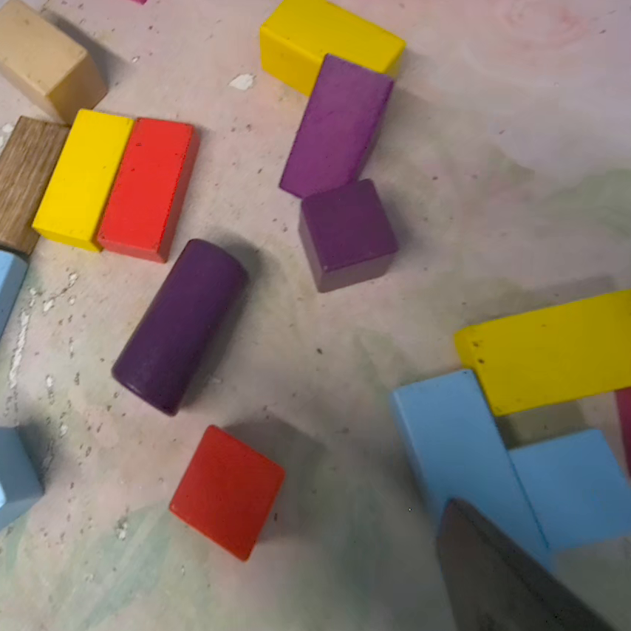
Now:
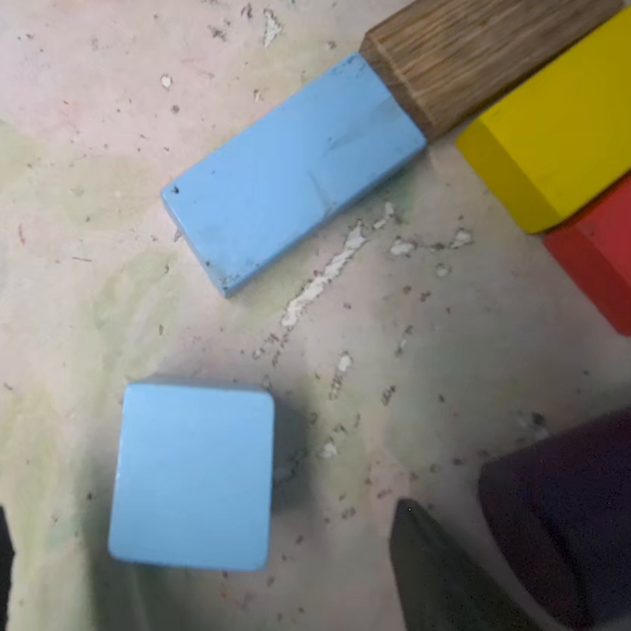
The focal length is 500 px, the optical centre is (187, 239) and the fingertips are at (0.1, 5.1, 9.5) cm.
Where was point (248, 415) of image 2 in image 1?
out of view
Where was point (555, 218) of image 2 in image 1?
[88, 242]
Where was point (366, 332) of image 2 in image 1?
[52, 358]
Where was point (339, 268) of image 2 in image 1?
[24, 339]
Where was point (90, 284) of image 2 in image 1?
out of view
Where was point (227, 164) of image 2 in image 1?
out of view
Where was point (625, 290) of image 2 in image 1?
[135, 249]
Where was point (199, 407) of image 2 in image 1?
out of view
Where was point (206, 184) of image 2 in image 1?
out of view
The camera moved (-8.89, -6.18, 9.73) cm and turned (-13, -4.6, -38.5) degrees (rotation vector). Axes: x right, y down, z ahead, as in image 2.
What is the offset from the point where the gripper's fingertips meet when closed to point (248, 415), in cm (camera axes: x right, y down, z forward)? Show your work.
Match in image 1: out of view, so can't triangulate
Estimated depth ≈ 9.5 cm
Right of the camera ≈ 1.2 cm
Down from the camera ≈ 3.1 cm
Offset = (right, down, depth) − fingertips = (1.2, 3.1, 9.5) − (0.1, 5.1, 9.5) = (1.1, -2.0, 0.0) cm
Between the fingers? maybe
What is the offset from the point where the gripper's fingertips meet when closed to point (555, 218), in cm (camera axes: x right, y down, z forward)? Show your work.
Match in image 1: (88, 242)
Lens distortion: small
Corrected for the turn = (88, 242) rotated by (13, 4.6, 38.5) degrees = (181, 84)
Shift in x = 181 − 555 = -374 px
Pixels from centre = 181 − 187 = -6 px
Depth = (focal length × move right − pixels from centre × move ahead) / shift = (500 × (-8.89) − (-6) × 9.73) / (-374) = (-4445 − (-58.38)) / (-374) = -4386.62 / (-374) = 11.7 cm
Right of the camera = (x − centre x) × depth / focal length = (555 − 187) × 11.7 / 500 = 8.6 cm
Down from the camera = (y − centre y) × depth / focal length = (218 − 239) × 11.7 / 500 = -0.5 cm
Offset = (right, down, depth) − fingertips = (8.6, -0.5, 11.7) − (0.1, 5.1, 9.5) = (8.5, -5.6, 2.2) cm
Between the fingers? no
